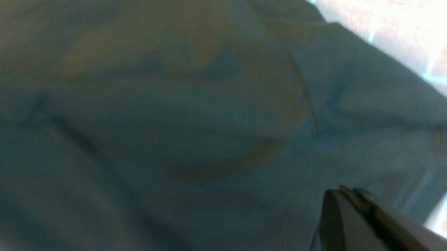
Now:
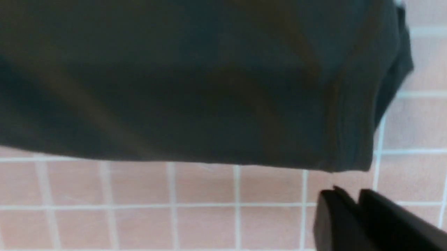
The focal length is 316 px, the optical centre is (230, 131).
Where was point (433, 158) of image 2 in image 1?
out of view
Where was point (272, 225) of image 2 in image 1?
out of view
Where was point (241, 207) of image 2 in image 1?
out of view
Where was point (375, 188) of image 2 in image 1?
out of view
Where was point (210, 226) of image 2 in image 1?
out of view
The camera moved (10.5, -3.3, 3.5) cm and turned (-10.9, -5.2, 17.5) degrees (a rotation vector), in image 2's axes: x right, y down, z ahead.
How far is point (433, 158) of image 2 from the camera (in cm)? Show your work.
In image 1: out of view, so can't triangulate
Depth by eye ≈ 19.9 cm
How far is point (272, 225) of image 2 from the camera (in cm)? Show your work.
In image 1: out of view, so can't triangulate
Depth by eye ≈ 22.3 cm
